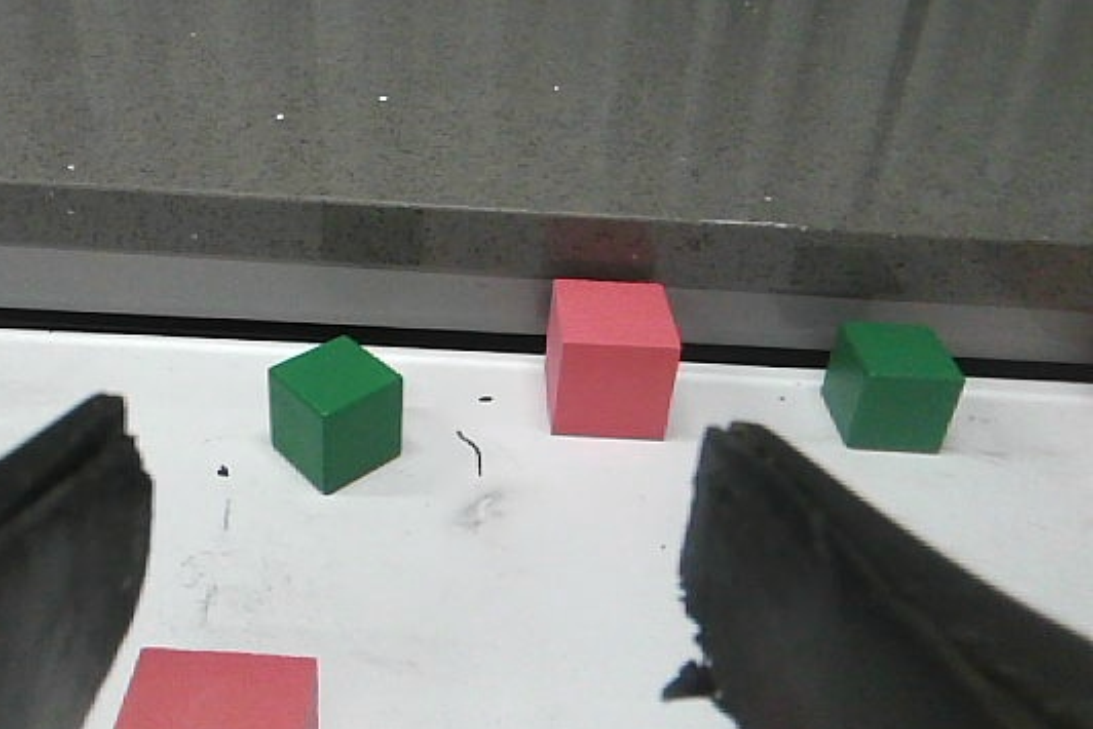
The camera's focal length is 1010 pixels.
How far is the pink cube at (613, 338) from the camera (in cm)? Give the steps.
True size ≈ 8.1 cm
Endpoints: (610, 437), (616, 283)
Apparent size = √((616 - 610)² + (437 - 283)²) = 154 px
Distance = focal length · true size / apparent size = 1010 · 8.1 / 154 = 53.1 cm
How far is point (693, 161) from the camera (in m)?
0.61
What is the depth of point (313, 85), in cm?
68.6
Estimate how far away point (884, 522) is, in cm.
8.8
